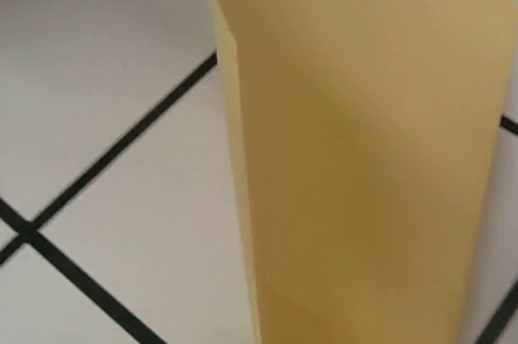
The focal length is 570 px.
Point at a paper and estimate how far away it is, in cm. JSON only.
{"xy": [366, 58], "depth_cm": 15.5}
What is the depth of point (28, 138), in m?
0.152
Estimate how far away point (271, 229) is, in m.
0.135
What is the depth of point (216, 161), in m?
0.147
